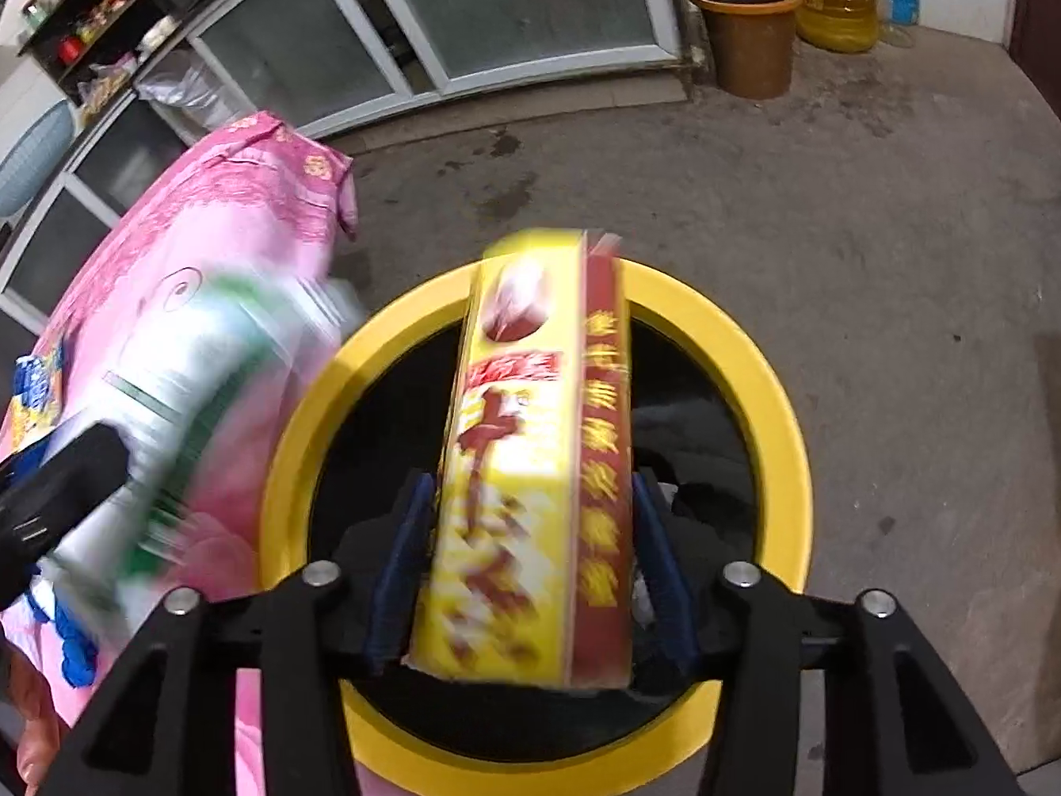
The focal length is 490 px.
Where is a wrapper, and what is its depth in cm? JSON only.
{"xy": [524, 600], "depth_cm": 9.4}
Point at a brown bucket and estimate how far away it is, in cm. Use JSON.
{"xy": [749, 9], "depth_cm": 74.2}
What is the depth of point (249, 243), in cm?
39.3
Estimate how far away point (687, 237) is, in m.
0.835
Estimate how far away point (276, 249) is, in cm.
42.6
